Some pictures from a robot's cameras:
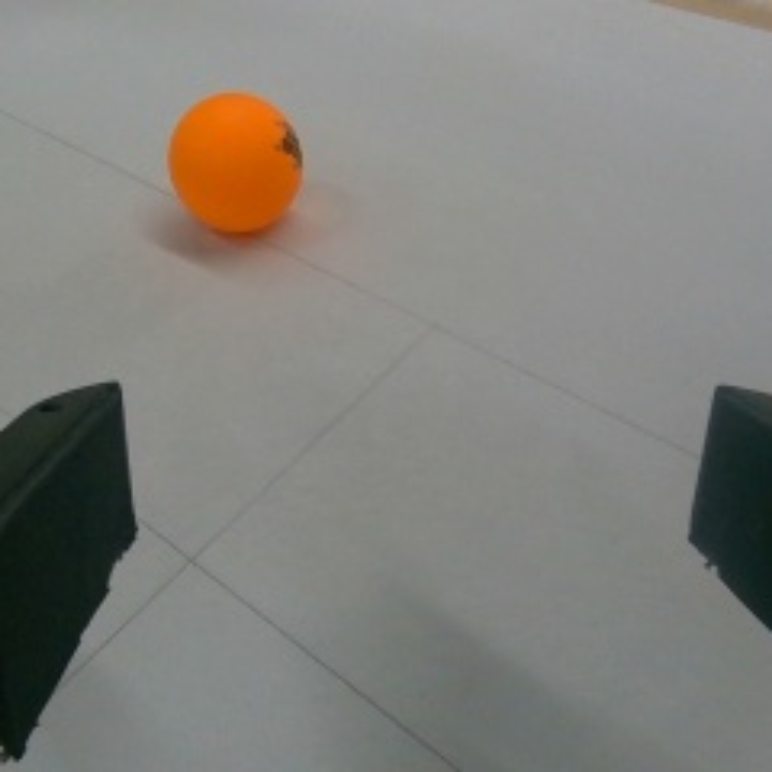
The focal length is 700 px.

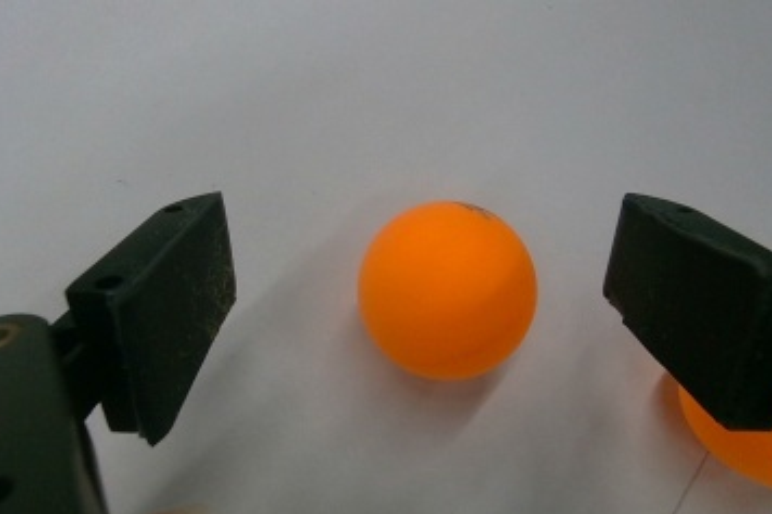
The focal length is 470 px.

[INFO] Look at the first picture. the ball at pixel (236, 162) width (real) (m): 0.038
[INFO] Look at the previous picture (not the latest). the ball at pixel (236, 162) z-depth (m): 0.196
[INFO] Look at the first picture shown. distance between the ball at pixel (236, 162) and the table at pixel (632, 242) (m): 0.127
